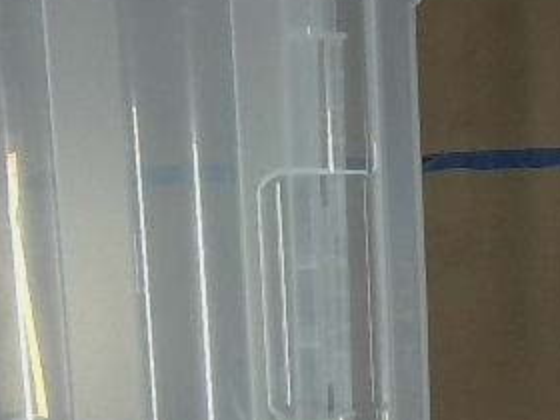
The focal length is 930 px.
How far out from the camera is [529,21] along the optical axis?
461 mm

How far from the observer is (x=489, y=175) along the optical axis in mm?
477

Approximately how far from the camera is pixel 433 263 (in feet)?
1.607

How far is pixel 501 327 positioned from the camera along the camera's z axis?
1.609 ft

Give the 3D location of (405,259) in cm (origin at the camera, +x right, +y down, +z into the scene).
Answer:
(4.2, 1.6, 30.9)

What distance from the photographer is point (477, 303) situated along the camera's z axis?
0.490 m

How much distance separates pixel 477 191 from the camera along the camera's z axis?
47.9 centimetres

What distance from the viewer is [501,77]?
1.533 ft

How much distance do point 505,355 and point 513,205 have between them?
0.082 meters

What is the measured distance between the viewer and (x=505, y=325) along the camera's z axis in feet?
1.607

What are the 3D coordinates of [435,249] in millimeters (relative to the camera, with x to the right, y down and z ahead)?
(82, 21, 488)

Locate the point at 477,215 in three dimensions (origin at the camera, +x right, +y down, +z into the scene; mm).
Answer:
(103, 3, 481)

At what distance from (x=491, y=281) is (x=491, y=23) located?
13.5 cm

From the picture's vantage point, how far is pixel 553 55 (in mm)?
462
